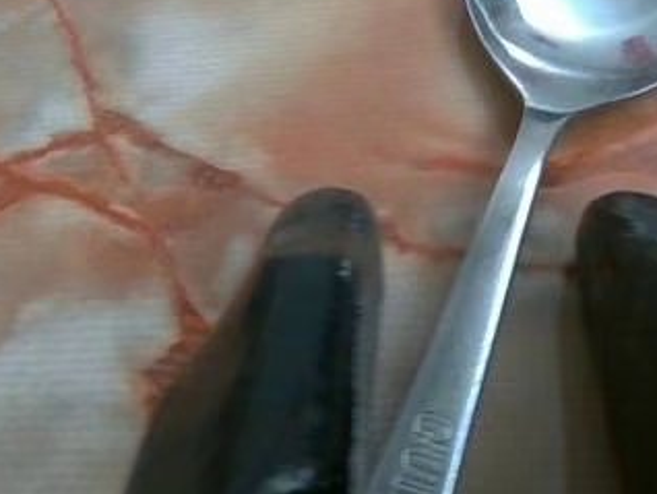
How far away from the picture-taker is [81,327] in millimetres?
103

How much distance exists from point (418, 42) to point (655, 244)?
4.5 cm

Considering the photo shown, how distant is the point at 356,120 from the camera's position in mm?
115

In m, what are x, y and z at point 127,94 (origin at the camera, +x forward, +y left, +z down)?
(0.120, 0.029, -0.022)

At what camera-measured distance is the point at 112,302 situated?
10.4cm

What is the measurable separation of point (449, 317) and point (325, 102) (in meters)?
0.038

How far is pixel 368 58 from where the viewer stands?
118 millimetres

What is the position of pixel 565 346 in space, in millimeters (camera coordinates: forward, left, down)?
(94, -27, 11)

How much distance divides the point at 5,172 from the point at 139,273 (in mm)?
27

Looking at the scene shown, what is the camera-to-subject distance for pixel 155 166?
114 mm

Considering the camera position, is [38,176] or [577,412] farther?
[38,176]

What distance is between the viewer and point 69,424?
97 mm

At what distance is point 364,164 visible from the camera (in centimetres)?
11.1

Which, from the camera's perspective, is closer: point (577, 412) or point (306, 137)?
point (577, 412)

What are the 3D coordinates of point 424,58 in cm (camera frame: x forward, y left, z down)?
(11.8, -1.4, -2.7)

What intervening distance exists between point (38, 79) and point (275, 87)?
0.116ft

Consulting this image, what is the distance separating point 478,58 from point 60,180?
60mm

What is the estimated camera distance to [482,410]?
9.1 cm

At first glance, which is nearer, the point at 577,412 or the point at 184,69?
the point at 577,412

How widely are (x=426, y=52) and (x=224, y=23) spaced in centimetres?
3.0

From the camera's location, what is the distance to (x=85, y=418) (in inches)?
3.82
